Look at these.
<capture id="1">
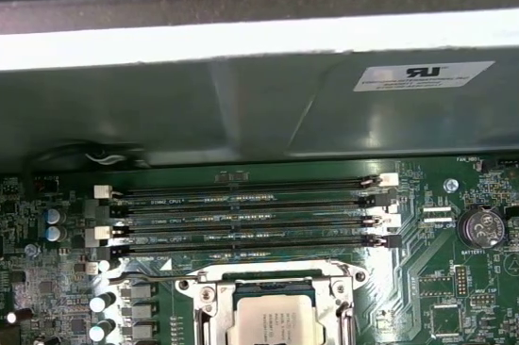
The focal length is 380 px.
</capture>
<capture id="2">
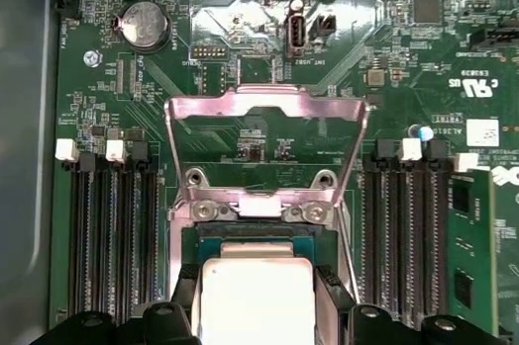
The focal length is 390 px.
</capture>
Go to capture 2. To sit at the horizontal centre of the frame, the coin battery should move right.
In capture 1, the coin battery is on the right.
